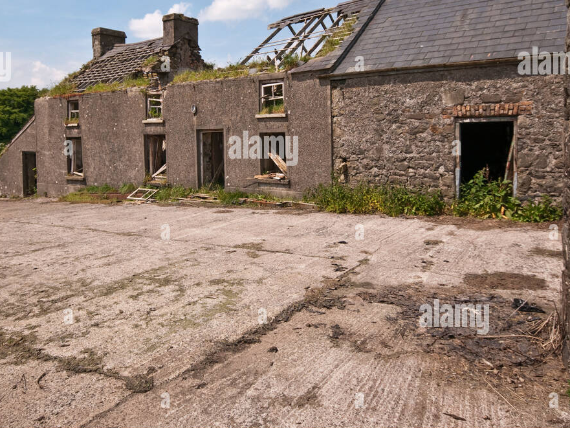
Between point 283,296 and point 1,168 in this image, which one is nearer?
point 283,296

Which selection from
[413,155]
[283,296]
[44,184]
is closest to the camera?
[283,296]

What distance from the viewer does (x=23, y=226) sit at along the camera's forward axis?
11.8 m

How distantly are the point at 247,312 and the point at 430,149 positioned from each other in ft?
25.6

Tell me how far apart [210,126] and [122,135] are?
14.1 feet

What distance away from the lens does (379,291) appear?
6072mm

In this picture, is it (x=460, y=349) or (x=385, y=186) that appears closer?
(x=460, y=349)

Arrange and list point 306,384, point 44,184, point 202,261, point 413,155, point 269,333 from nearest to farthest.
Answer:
1. point 306,384
2. point 269,333
3. point 202,261
4. point 413,155
5. point 44,184

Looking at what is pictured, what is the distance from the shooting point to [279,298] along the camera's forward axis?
19.4 ft

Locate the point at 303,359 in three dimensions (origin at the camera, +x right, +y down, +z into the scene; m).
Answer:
(0.16, 1.30, 4.36)

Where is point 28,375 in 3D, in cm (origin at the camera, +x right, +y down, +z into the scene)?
(-225, 141, 410)

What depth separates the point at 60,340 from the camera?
4820 mm

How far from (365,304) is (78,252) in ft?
18.4

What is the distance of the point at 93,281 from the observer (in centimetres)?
676

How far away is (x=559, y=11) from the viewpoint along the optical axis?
10.9 m

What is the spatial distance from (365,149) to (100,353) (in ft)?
30.9

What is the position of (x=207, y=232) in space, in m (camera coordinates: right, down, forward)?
(-1.72, 0.39, 10.25)

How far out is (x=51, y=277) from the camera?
277 inches

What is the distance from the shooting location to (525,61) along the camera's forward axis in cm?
1025

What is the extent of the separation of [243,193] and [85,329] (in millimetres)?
9802

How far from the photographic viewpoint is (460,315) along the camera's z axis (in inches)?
204

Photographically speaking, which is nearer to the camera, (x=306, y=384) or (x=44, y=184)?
(x=306, y=384)

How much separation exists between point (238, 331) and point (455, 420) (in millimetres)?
2277
